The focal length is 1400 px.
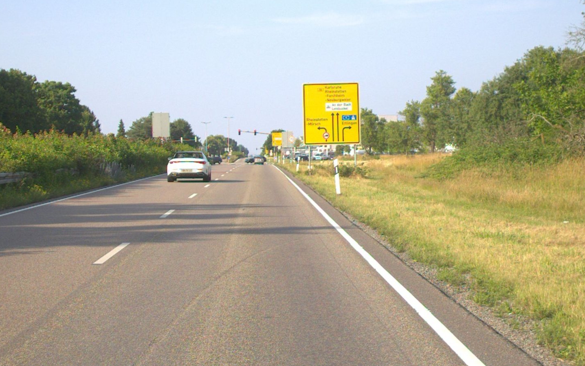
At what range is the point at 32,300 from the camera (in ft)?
45.1

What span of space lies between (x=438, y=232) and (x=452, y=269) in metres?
7.18

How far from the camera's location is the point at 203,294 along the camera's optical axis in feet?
47.2

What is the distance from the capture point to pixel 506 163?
5375 cm

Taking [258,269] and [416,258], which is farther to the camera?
[416,258]

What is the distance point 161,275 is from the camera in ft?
54.1

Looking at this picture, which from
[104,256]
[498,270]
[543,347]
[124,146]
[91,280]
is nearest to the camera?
[543,347]

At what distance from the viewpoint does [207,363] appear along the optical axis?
383 inches

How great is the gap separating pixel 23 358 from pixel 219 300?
3839 millimetres

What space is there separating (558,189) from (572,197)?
6.98 meters

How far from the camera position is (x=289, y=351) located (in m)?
10.5

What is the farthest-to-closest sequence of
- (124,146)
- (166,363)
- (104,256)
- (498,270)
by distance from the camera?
1. (124,146)
2. (104,256)
3. (498,270)
4. (166,363)

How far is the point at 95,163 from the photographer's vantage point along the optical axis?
53683 mm

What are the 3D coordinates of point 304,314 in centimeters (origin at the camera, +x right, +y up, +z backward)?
(11, -119, -1277)

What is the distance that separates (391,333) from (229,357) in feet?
5.78

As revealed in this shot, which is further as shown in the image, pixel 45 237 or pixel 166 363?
pixel 45 237

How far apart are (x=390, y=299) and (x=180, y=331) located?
3228 millimetres

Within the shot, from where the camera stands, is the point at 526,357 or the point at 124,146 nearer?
the point at 526,357

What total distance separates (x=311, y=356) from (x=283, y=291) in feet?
14.6

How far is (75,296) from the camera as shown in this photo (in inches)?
554

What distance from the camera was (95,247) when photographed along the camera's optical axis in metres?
20.8

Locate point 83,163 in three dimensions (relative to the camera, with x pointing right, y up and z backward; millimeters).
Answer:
(-7532, 707, -50254)

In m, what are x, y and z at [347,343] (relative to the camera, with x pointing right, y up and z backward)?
(0.42, -1.23, -10.86)
